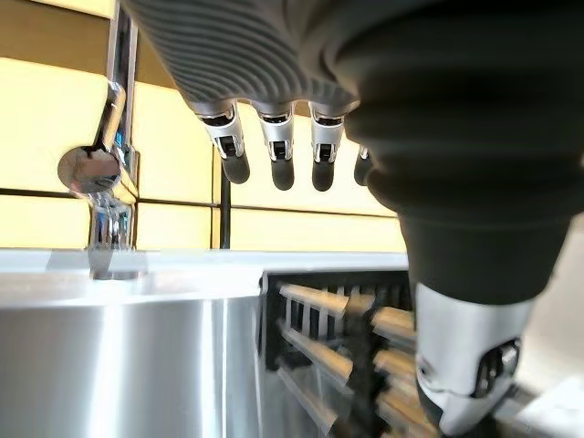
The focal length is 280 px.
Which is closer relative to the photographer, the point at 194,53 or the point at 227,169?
the point at 194,53

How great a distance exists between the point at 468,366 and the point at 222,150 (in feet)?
0.451

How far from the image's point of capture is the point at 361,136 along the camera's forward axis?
0.061 m

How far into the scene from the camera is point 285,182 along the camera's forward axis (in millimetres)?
186

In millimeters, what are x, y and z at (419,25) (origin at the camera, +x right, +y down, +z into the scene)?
(18, -32, 43)

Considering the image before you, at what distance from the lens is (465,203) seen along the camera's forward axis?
0.180 ft

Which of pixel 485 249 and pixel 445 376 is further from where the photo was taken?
pixel 445 376

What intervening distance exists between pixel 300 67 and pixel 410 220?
0.045 metres

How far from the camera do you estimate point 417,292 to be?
78 mm

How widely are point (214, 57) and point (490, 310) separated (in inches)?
3.53

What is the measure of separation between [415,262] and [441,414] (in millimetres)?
56

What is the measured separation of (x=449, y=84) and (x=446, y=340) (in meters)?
0.063

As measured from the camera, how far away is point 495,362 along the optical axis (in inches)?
2.98

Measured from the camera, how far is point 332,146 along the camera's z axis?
15.8 cm

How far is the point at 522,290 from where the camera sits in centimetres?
6.3

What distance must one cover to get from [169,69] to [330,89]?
0.147 ft

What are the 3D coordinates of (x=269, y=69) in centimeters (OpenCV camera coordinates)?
(-0.7, -4.1, 7.1)

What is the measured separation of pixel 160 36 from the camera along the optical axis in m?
0.066

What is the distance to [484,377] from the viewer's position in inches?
3.09

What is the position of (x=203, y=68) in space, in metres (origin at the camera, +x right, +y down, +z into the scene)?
(-0.025, -0.044, 0.075)

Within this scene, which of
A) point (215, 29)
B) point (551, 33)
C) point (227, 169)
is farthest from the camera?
point (227, 169)

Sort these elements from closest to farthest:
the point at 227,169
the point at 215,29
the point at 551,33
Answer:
1. the point at 551,33
2. the point at 215,29
3. the point at 227,169

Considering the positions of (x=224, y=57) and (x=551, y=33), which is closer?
(x=551, y=33)
